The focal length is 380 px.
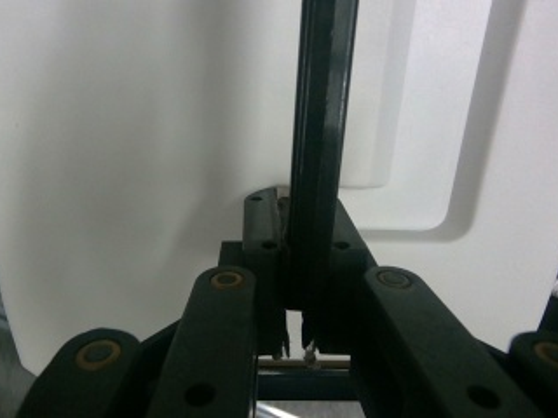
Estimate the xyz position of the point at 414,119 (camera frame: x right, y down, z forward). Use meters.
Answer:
(0.060, -0.040, 0.172)

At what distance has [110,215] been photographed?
173 mm

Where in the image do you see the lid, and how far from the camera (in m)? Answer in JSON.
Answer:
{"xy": [147, 131], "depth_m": 0.164}

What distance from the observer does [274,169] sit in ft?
0.563

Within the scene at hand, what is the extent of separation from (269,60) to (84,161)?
0.093 meters

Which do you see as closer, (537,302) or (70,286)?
(70,286)

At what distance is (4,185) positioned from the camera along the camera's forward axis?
16.3 centimetres

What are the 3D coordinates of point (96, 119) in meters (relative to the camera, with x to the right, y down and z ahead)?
(-0.080, -0.039, 0.160)

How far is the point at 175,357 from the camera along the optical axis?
2.16 inches

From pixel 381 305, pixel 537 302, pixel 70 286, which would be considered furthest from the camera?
pixel 537 302

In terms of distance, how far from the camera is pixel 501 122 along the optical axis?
0.567 feet

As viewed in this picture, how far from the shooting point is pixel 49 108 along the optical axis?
0.156 metres

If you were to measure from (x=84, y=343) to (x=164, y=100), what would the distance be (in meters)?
0.124

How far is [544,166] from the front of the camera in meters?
0.180

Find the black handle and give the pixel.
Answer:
(323, 105)

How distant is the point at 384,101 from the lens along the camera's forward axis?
16.9 centimetres

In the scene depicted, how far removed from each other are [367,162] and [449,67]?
0.052 metres

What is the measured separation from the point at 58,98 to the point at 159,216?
67mm
